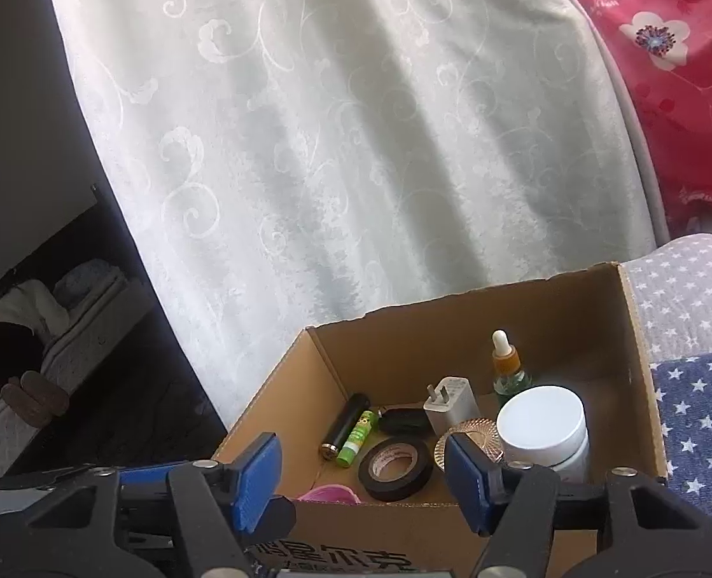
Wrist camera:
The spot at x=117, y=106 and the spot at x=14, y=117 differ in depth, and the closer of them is the spot at x=117, y=106.
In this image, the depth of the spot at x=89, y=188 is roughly 2194 mm.
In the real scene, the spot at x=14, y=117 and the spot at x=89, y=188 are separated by 726 mm, point to point.
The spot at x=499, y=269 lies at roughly 1117 mm from the camera.
